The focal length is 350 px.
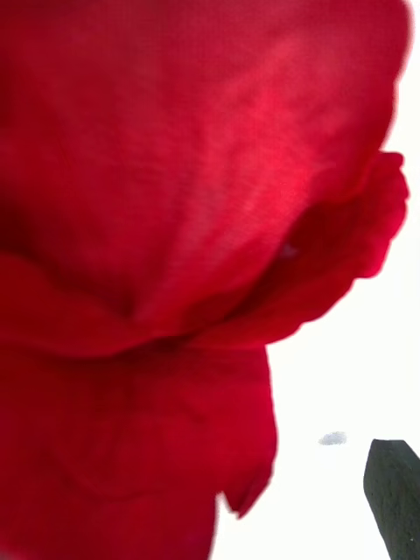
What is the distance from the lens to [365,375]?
0.101 meters

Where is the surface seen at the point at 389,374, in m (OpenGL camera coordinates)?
(0.055, -0.028, -0.101)

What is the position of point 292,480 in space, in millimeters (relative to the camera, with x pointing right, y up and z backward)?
(29, -67, -114)

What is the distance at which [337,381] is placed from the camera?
10.2 cm

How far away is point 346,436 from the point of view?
10.9 cm

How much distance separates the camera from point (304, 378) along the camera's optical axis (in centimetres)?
10.1

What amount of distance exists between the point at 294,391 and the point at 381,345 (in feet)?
0.093

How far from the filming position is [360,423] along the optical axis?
0.107 m

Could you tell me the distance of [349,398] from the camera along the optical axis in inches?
4.08

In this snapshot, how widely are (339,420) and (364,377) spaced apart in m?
0.016

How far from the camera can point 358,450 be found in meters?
0.111

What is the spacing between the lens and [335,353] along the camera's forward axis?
0.326ft

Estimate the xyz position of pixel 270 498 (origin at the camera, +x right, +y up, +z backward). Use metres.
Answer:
(0.022, -0.074, -0.116)

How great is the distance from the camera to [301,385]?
102 millimetres
